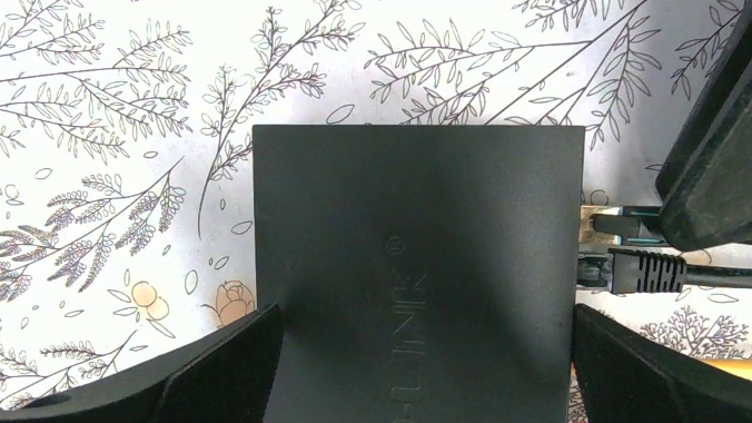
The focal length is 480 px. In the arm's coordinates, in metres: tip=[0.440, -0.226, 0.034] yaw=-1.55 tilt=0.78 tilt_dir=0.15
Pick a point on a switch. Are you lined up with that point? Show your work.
Switch: pixel (416, 256)
Going straight down, the gripper lands at: (426, 309)
Gap right in the picture ≈ -0.003 m
Gap up in the picture ≈ 0.017 m
Picture right, in the arm's axes = (cos(yaw), sin(yaw)) = (cos(-1.55), sin(-1.55)) = (0.021, -1.000)
Picture up, in the arm's axes = (-sin(yaw), cos(yaw)) = (1.000, 0.021)
Move = gap right × picture right + gap up × picture up = -0.003 × (0.021, -1.000) + 0.017 × (1.000, 0.021) = (0.017, 0.003) m
New position = tip + move = (0.440, -0.226) + (0.017, 0.003) = (0.457, -0.223) m
Distance to move = √(0.017² + 0.003²) = 0.017 m
Lined up (within 0.02 m)? 0.017 < 0.02, so yes
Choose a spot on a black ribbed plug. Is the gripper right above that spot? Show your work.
Black ribbed plug: pixel (640, 271)
Going straight down, the gripper lands at: (426, 309)
Gap right in the picture ≈ 0.064 m
Gap up in the picture ≈ 0.013 m
Picture right, in the arm's axes = (cos(yaw), sin(yaw)) = (cos(-1.55), sin(-1.55)) = (0.021, -1.000)
Picture up, in the arm's axes = (-sin(yaw), cos(yaw)) = (1.000, 0.021)
Move = gap right × picture right + gap up × picture up = 0.064 × (0.021, -1.000) + 0.013 × (1.000, 0.021) = (0.014, -0.064) m
New position = tip + move = (0.440, -0.226) + (0.014, -0.064) = (0.454, -0.290) m
Distance to move = √(0.014² + (-0.064)²) = 0.066 m
Lined up (within 0.02 m)? 0.066 ≥ 0.02, so no
